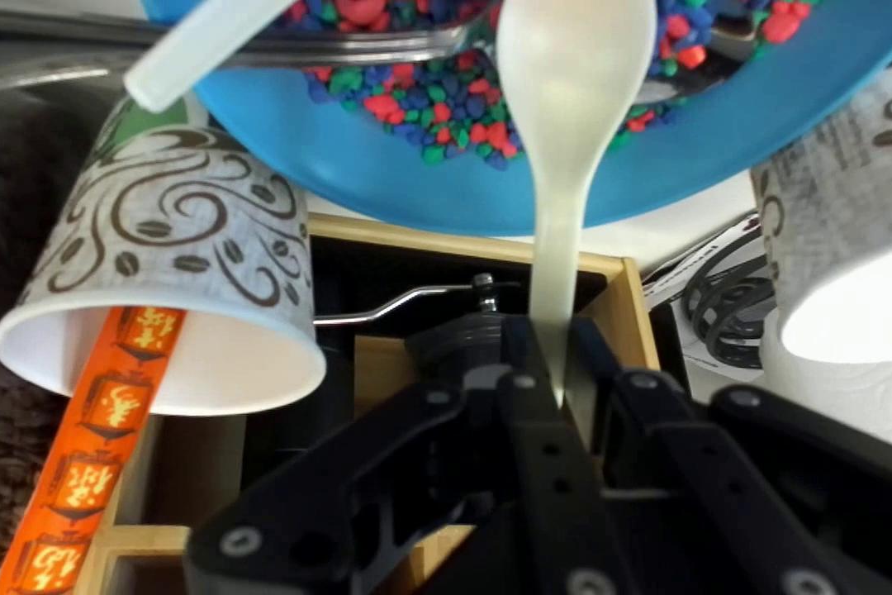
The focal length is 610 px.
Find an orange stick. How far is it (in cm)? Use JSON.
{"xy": [104, 412], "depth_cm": 19.6}
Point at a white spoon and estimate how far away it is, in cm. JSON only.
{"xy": [573, 90], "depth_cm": 14.1}
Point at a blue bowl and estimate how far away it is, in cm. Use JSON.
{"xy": [409, 185], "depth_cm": 20.1}
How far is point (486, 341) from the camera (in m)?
0.332
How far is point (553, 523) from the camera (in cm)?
7.8
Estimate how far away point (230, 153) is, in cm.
17.9
